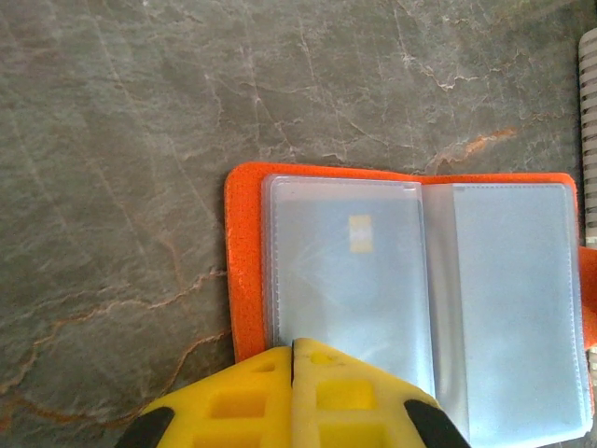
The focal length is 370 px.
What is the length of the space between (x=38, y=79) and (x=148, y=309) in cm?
5.2

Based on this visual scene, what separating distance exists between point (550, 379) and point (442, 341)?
0.159 feet

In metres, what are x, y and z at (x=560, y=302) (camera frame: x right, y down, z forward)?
(0.099, 0.029, 0.136)

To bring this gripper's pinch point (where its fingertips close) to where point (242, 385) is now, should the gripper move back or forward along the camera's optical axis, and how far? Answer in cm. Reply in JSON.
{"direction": "back", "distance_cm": 2.2}

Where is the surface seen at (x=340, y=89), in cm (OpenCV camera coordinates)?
(1.5, -4.5, 12.1)

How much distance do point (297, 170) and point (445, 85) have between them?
9.5 cm

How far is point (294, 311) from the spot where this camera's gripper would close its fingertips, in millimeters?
13

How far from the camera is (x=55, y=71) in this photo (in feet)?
0.243

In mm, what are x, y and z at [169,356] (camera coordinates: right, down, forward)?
(-28, 30, 83)

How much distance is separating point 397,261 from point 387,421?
2.48 inches

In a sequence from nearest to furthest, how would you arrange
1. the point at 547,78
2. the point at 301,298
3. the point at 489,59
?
the point at 301,298 → the point at 489,59 → the point at 547,78

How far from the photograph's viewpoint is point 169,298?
8.4 centimetres

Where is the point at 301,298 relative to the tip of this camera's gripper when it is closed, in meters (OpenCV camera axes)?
(0.001, -0.015, 0.006)

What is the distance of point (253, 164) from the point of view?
97 mm

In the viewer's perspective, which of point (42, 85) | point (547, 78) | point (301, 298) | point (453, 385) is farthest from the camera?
point (547, 78)

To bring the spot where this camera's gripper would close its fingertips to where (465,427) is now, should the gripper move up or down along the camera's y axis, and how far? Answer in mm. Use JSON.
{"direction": "down", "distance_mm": 34}

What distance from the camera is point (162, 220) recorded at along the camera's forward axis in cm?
8.4

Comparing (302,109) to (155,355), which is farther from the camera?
(302,109)

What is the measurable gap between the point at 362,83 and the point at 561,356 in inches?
4.86

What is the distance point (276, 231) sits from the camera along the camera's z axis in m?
0.097

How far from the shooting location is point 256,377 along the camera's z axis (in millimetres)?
72

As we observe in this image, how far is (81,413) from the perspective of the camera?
7.3 cm

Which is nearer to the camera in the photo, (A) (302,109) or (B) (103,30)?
(B) (103,30)

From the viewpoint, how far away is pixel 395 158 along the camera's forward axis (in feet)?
0.439

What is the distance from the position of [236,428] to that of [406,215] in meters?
0.082

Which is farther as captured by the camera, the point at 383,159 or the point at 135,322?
the point at 383,159

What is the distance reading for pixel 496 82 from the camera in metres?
0.184
